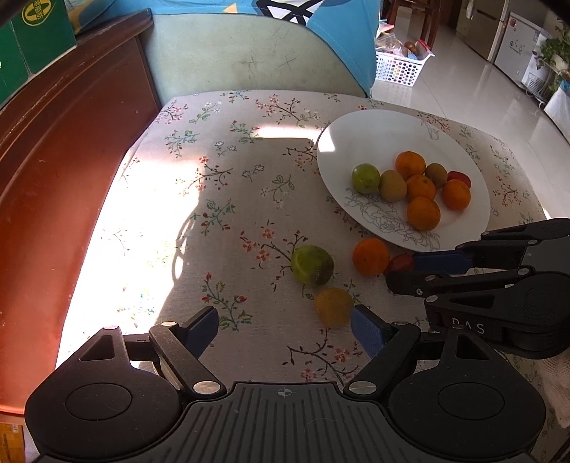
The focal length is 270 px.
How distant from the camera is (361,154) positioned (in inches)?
10.59

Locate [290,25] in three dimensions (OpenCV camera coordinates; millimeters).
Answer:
(5, -272, 244)

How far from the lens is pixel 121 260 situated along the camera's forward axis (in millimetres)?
217

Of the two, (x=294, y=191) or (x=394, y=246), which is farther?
(x=294, y=191)

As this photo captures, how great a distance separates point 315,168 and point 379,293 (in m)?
0.141

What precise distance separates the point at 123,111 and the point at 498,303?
1.277ft

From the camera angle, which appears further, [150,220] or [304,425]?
[150,220]

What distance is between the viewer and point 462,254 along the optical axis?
0.165 m

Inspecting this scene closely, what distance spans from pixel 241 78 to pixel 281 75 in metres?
0.057

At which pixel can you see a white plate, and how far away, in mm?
[356, 142], 275 mm

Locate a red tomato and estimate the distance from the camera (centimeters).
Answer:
(401, 263), 19.9 centimeters

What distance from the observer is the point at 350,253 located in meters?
0.221

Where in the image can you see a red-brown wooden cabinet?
[53, 160]

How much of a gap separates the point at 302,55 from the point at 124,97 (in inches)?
9.17

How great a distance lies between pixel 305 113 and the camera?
30.7 centimetres

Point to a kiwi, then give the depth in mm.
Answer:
[334, 306], 178 mm

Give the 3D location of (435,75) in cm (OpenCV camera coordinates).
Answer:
(88.6, -101.4, 115.3)

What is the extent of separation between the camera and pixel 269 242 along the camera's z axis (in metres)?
0.225

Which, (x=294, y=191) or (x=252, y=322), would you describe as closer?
(x=252, y=322)

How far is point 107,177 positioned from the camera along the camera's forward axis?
25.0 cm

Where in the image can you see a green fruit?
[312, 265]

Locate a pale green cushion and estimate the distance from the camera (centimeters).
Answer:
(242, 53), 28.3 centimeters

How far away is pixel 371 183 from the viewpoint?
22.1 centimetres
